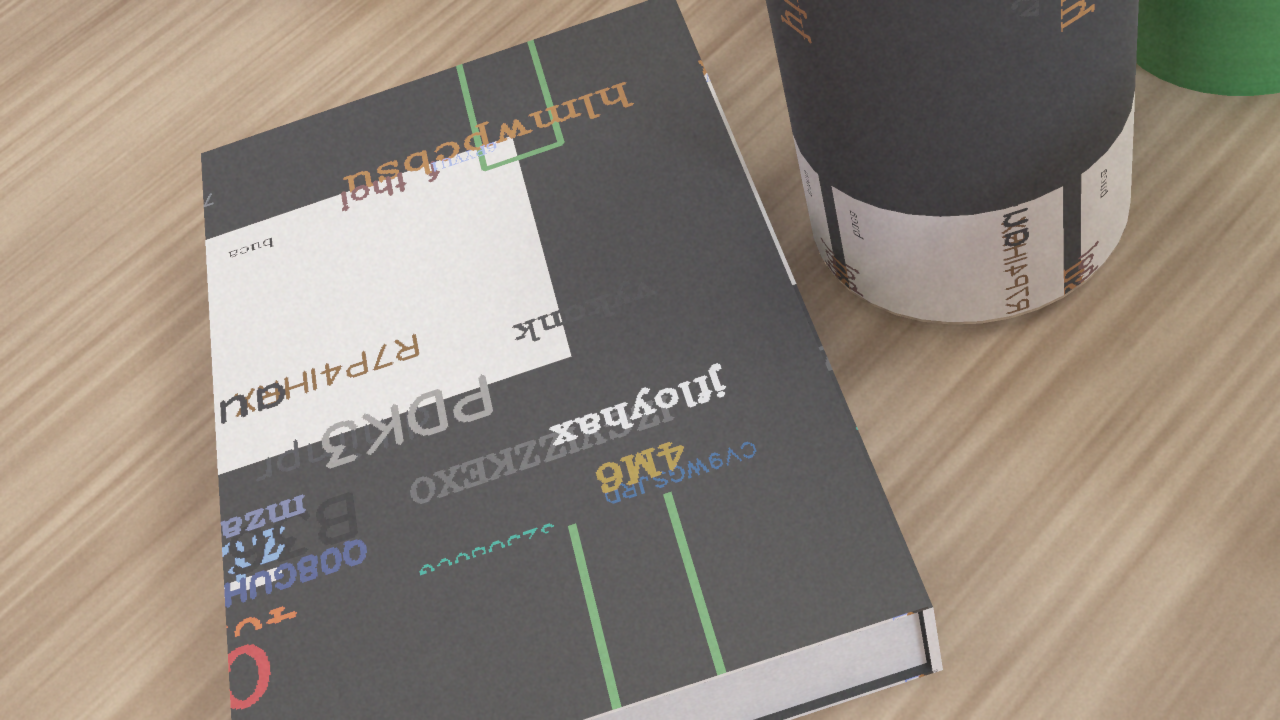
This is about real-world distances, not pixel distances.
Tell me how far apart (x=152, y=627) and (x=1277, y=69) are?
29.2 centimetres

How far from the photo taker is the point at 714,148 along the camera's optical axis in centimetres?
35.1

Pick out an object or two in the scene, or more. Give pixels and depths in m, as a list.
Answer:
- book [536,410]: 0.315 m

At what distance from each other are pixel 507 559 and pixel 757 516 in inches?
1.98

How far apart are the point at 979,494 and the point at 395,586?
0.398 feet

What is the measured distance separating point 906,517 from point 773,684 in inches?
2.01

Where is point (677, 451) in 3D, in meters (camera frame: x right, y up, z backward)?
(0.008, -0.019, -0.300)

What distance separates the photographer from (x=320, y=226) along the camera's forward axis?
0.37 metres

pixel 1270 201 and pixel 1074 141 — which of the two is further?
pixel 1270 201

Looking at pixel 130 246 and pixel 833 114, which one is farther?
pixel 130 246

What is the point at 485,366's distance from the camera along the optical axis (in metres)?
0.33

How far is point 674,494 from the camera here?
293 mm

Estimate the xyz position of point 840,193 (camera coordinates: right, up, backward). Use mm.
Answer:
(43, 36, -316)

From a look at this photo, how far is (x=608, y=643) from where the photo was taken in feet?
0.91

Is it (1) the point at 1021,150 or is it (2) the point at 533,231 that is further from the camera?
(2) the point at 533,231

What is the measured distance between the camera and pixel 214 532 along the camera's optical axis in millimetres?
349

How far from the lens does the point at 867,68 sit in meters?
0.28

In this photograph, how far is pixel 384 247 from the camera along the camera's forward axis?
356mm
